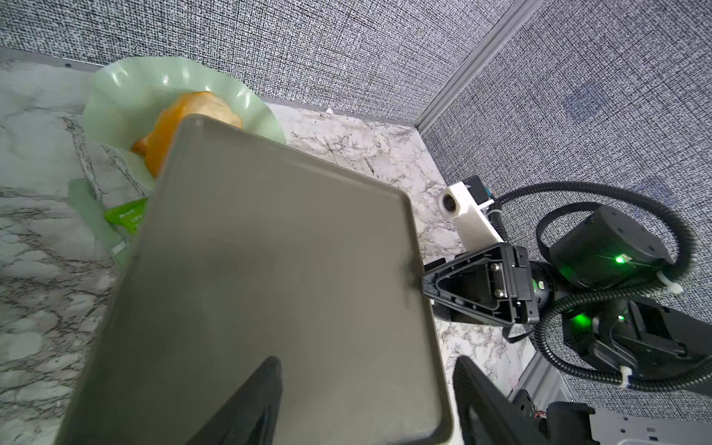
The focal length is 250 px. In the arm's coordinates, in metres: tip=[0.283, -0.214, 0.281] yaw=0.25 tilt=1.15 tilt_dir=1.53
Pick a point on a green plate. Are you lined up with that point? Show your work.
Green plate: at (137, 85)
Going straight down, the gripper lands at: (297, 378)
Gap right in the picture ≈ -0.211 m
Gap up in the picture ≈ 0.313 m
Picture right, in the arm's axes = (cos(yaw), sin(yaw)) = (cos(0.25), sin(0.25)) = (0.969, 0.247)
Picture up, in the arm's axes = (-sin(yaw), cos(yaw)) = (-0.247, 0.969)
Move = gap right × picture right + gap up × picture up = -0.211 × (0.969, 0.247) + 0.313 × (-0.247, 0.969) = (-0.282, 0.251) m
Target = tip + move = (0.283, -0.214) + (-0.282, 0.251) = (0.001, 0.037) m
Distance to move = √((-0.282)² + 0.251²) = 0.378 m
Lined up (within 0.02 m)? 0.378 ≥ 0.02, so no
